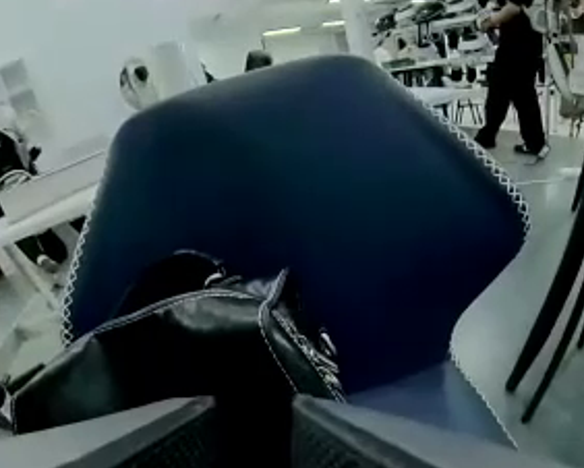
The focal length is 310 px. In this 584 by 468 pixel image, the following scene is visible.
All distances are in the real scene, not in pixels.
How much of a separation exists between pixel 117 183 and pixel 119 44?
144.37 inches

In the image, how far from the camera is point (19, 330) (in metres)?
0.65

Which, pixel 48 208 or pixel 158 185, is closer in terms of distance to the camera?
pixel 158 185

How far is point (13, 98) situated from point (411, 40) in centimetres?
393.1

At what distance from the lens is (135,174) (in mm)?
268

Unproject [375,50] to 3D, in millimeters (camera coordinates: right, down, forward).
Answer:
(1039, -2187, 3457)

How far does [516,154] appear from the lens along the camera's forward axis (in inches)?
95.29

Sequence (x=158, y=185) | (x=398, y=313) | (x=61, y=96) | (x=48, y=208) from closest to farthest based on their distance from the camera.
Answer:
1. (x=158, y=185)
2. (x=398, y=313)
3. (x=48, y=208)
4. (x=61, y=96)

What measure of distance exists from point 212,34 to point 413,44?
2.90 m

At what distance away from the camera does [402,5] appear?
307.1cm

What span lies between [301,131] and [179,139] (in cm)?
11.2

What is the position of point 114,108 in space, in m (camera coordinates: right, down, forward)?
(-1.794, -1.314, 2.802)

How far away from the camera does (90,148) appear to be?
2626mm

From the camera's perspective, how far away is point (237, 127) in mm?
273

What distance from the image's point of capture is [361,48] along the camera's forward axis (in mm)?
3379

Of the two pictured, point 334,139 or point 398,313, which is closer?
point 334,139

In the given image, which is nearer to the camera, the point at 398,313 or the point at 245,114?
the point at 245,114

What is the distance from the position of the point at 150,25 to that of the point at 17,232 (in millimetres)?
3933

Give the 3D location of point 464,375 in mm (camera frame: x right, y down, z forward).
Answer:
(226, 180, 363)

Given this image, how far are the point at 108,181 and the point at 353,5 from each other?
13.138 feet

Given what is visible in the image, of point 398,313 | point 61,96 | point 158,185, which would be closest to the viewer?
point 158,185

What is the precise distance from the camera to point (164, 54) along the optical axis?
40.2 centimetres

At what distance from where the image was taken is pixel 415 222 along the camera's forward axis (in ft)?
0.98
